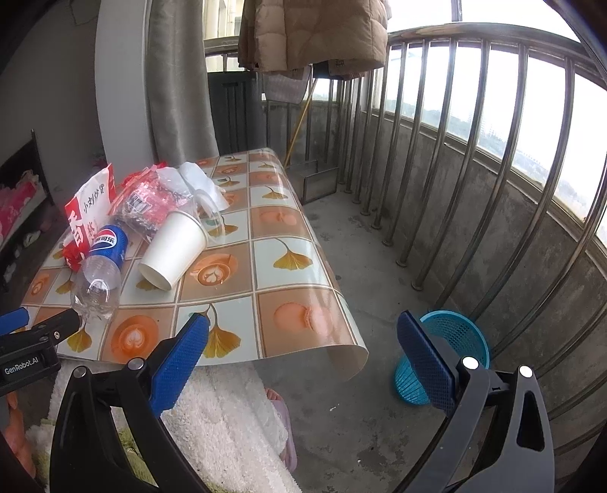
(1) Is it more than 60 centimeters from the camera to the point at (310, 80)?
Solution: yes
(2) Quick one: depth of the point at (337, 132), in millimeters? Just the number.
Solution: 1595
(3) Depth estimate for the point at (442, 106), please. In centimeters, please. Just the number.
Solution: 56.9
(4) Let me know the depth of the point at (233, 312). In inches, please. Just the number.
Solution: 9.3
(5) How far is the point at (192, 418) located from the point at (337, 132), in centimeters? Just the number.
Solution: 182.1
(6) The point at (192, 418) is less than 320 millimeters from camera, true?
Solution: yes
